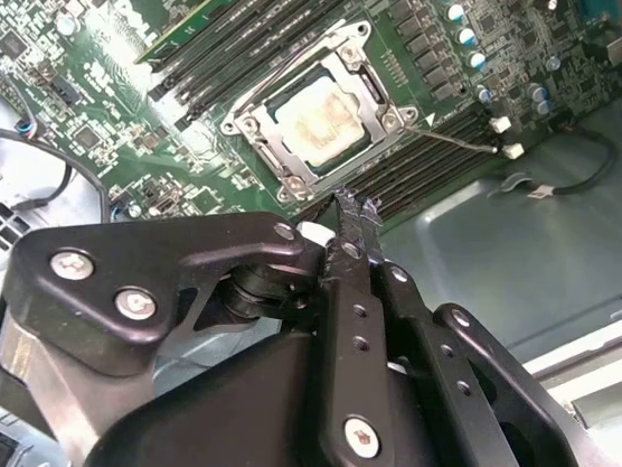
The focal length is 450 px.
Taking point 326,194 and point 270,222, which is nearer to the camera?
point 270,222

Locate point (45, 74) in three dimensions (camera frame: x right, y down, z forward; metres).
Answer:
(-0.149, -0.089, 0.250)

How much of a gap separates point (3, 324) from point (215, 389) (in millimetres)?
36

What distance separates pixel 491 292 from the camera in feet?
0.718

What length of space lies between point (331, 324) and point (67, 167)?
25.8 centimetres

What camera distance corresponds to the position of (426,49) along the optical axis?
246 millimetres

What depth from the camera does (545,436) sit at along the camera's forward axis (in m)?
0.088

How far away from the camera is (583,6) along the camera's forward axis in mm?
235

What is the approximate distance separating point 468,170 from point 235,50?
6.25 inches

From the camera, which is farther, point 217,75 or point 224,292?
point 217,75

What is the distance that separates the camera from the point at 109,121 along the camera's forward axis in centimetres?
26.5

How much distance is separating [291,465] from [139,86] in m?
0.245

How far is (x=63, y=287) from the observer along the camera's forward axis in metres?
0.065

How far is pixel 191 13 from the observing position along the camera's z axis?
20.7 centimetres

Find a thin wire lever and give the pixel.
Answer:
(463, 143)

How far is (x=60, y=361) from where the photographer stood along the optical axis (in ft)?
0.217

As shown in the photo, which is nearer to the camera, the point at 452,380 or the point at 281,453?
the point at 281,453

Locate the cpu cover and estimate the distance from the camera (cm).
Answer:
[260, 130], 26.3 cm

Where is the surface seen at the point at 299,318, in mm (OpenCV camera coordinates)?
(-3, 20, 106)
